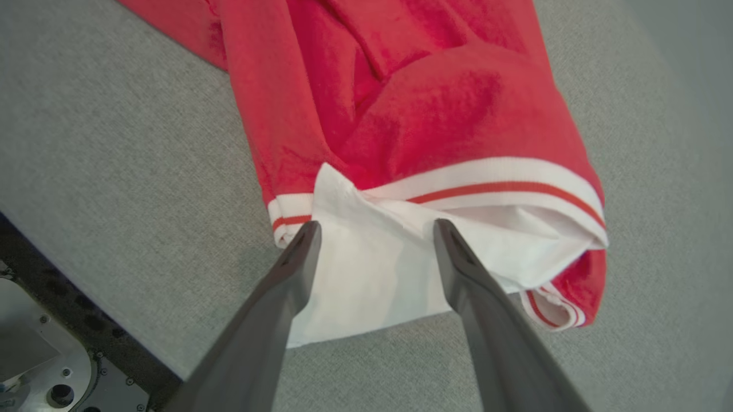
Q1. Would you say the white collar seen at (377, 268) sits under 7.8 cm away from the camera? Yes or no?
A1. No.

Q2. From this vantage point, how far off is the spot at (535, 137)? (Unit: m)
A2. 0.097 m.

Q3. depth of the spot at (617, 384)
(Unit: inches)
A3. 8.0 in.

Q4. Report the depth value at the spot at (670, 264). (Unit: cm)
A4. 22.6 cm.

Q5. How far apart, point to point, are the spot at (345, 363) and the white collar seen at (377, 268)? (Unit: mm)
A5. 78 mm.

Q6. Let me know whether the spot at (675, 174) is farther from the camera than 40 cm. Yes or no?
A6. No.

